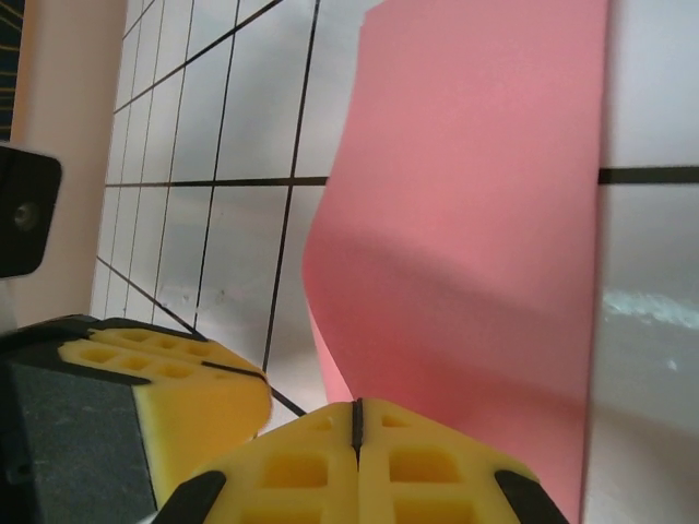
distance camera the sheet at (481, 218)
I need it in centimeters. Digits only. 12.4
Compute the depth of the spot at (282, 224) in camera coordinates. I need it in centimeters. Digits only. 21.0
How far into the scene is the spot at (587, 424), counting from the camera, in centimeters? Digits only. 9.7
Work out how far the spot at (311, 448) is from the camera's viewpoint. I need it in centimeters. Digits only. 7.1
closer to camera: the spot at (507, 358) or the spot at (447, 85)? spot at (507, 358)
Distance between the spot at (282, 224) and the sheet at (481, 218) please
I need it in centimeters. Digits only. 11.2
what is distance of the spot at (577, 167) to the camera
I need it in centimeters. Digits only. 10.3
